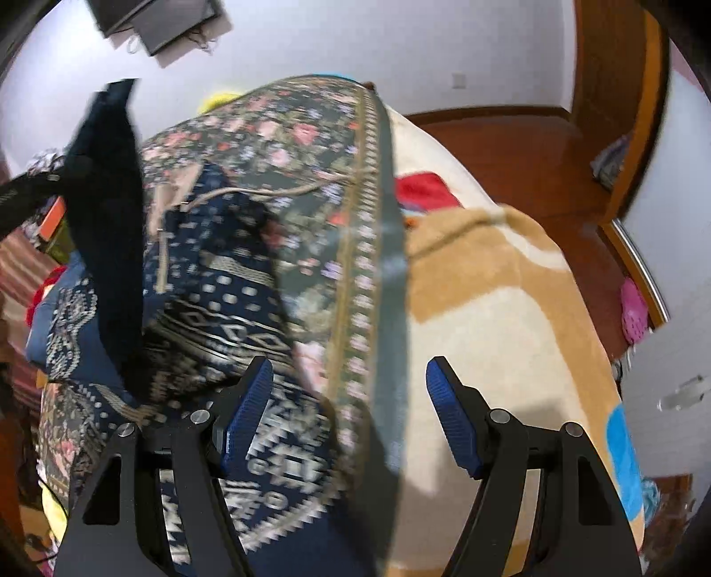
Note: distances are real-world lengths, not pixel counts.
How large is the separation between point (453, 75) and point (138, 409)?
1742 mm

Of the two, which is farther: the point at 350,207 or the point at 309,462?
the point at 350,207

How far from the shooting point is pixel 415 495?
13.8 centimetres

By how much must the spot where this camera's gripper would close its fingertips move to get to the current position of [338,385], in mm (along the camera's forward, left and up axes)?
(71, 7, -34)

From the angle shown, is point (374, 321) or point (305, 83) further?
point (305, 83)

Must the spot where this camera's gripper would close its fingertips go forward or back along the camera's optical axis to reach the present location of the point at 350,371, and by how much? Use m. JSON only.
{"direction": "forward", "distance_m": 0.073}

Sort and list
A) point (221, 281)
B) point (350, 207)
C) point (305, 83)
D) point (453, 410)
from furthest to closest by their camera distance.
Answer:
point (305, 83) → point (350, 207) → point (221, 281) → point (453, 410)

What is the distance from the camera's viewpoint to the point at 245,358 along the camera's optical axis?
19.9 cm

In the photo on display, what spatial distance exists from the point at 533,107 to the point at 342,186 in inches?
71.83

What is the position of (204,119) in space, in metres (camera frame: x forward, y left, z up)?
(0.561, 0.387, 0.476)

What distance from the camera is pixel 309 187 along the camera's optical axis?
0.32 metres

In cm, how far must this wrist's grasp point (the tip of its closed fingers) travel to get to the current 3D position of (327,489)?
8.4

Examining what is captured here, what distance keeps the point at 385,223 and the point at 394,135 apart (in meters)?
0.25

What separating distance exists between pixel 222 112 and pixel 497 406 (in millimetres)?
827

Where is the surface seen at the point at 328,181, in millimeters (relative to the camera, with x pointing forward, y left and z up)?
(322, 23, 141)

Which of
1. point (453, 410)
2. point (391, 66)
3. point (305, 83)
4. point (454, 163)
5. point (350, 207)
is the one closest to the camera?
point (453, 410)

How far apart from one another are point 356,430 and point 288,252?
0.19 meters

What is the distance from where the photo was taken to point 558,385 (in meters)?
0.14

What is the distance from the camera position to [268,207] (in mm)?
313

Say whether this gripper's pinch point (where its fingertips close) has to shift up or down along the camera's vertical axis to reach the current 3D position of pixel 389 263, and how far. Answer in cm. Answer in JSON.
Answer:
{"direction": "up", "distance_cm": 6.2}

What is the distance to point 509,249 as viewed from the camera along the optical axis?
0.687 feet

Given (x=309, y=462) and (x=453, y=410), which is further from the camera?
(x=309, y=462)

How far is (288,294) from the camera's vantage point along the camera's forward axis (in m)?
0.26

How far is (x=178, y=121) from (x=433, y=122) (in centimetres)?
143.6

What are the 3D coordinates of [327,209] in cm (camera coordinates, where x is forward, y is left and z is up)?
(29.2, 2.1, 9.3)

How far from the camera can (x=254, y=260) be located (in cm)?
25.0

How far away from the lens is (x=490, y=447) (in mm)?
62
